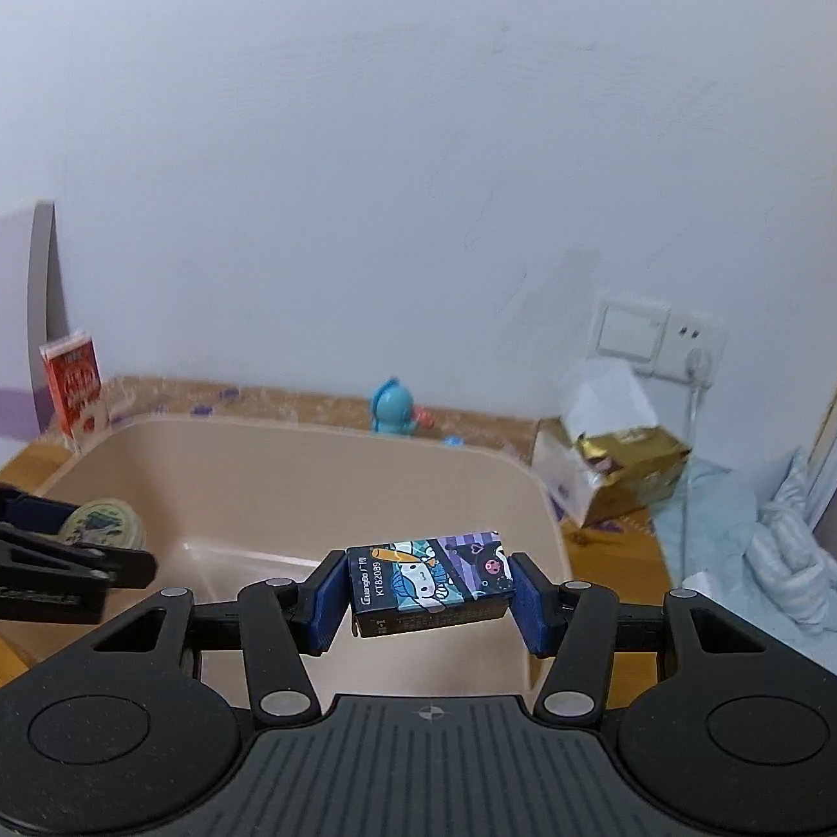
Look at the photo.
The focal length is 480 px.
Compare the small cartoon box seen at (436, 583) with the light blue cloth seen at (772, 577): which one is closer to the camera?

The small cartoon box

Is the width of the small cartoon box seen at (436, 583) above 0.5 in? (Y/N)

Y

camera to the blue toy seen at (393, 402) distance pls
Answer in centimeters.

Approx. 48 cm

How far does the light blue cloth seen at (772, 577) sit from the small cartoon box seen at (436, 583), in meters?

Approx. 0.48 m

